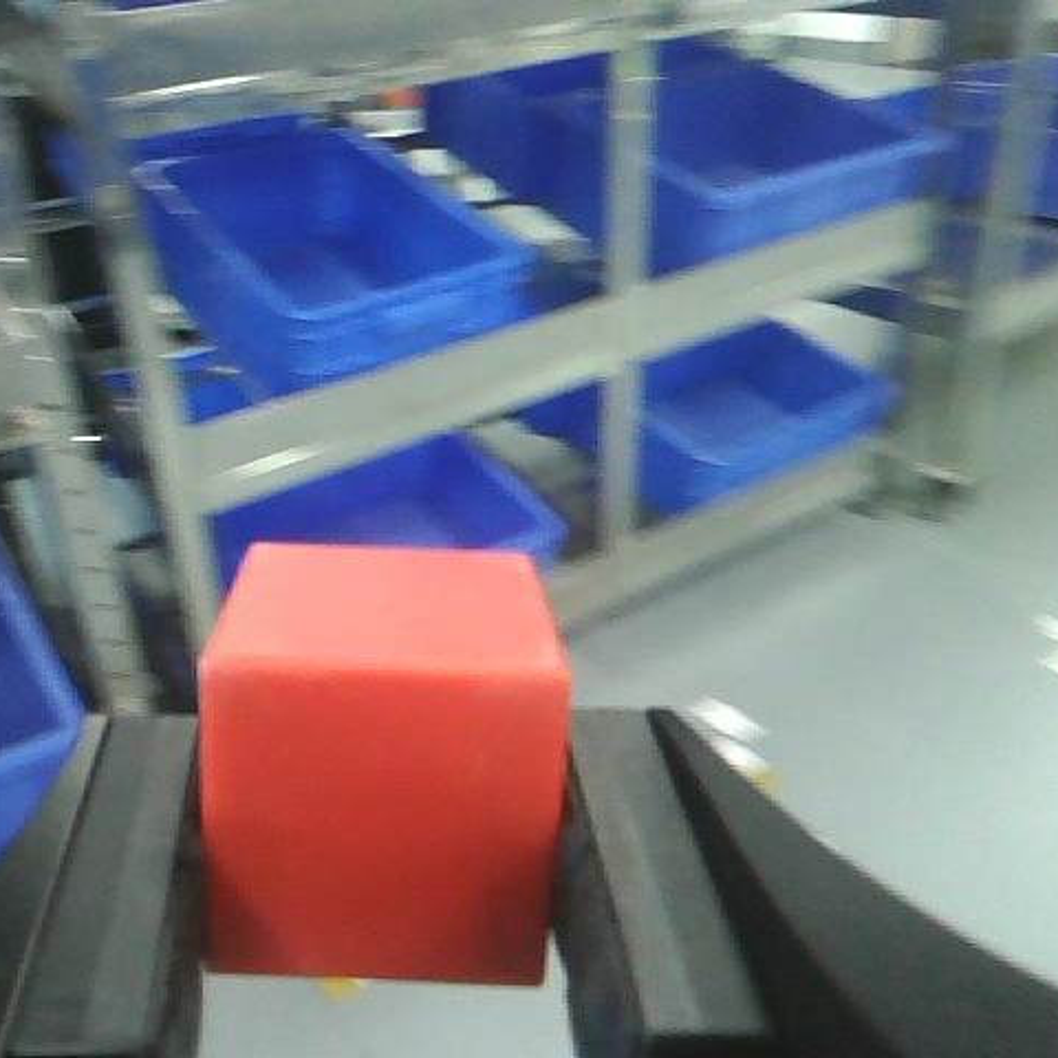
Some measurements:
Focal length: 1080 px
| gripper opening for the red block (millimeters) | 34 |
